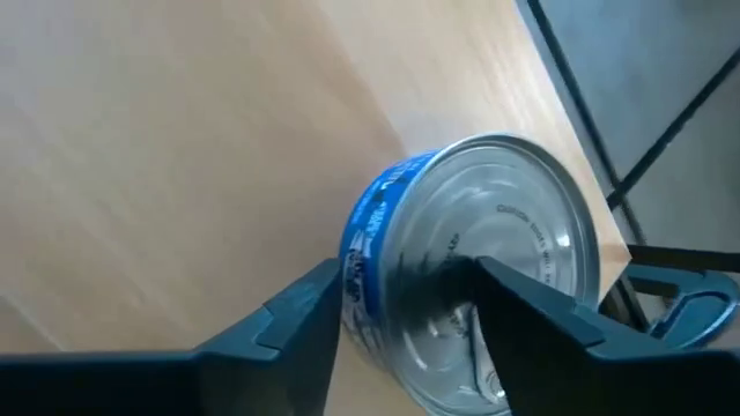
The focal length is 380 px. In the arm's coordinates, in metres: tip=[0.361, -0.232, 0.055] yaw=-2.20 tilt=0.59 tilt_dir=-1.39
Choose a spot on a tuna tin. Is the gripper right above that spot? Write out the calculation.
Tuna tin: pixel (481, 198)
Where the gripper would land: (413, 272)
Gap right in the picture: about 0.015 m
Gap up in the picture: about 0.021 m
Picture right, in the arm's axes = (cos(yaw), sin(yaw)) = (cos(-2.20), sin(-2.20)) = (-0.589, -0.808)
Picture up, in the arm's axes = (-sin(yaw), cos(yaw)) = (0.808, -0.589)
Move = gap right * picture right + gap up * picture up = 0.015 * (-0.589, -0.808) + 0.021 * (0.808, -0.589) = (0.008, -0.024) m
New position = tip + move = (0.361, -0.232) + (0.008, -0.024) = (0.369, -0.256) m
Distance to move = sqrt(0.008^2 + (-0.024)^2) = 0.025 m
Lined up (within 0.02 m)? 0.025 >= 0.02, so no
